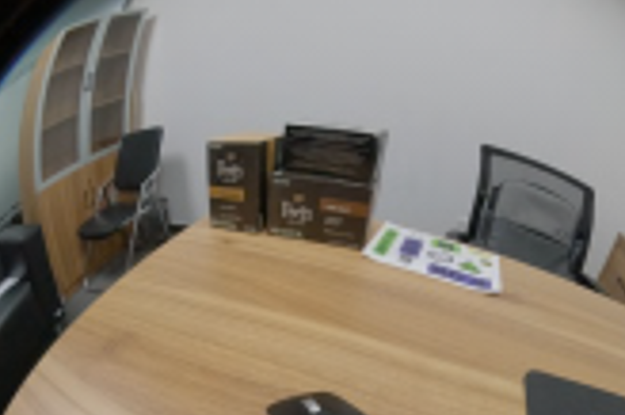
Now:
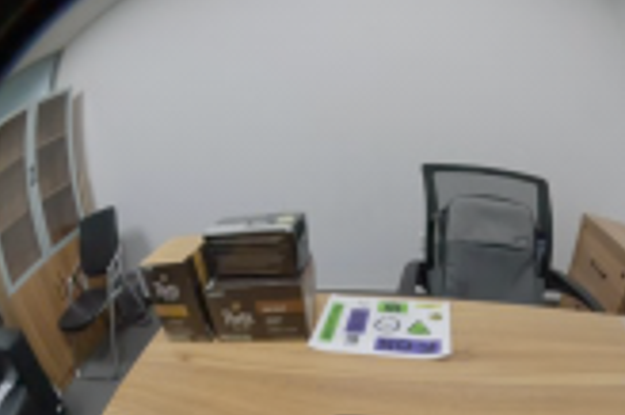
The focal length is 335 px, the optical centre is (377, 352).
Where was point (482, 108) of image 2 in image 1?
[543, 113]
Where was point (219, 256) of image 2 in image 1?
[294, 148]
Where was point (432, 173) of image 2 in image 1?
[489, 154]
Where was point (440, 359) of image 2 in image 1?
[489, 294]
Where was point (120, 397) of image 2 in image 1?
[144, 266]
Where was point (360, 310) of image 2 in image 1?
[413, 240]
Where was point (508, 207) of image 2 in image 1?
[556, 201]
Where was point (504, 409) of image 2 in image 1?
[548, 351]
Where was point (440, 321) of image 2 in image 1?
[490, 267]
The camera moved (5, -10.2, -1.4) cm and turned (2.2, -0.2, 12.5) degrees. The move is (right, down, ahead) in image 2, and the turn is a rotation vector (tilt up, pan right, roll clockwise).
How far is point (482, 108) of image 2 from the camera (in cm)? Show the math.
Same point in image 1: (543, 113)
Lens distortion: too large to triangulate
Estimated depth ~ 113.8 cm
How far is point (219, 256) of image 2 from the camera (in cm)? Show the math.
Same point in image 1: (294, 148)
Lens distortion: too large to triangulate
Estimated depth ~ 40.3 cm
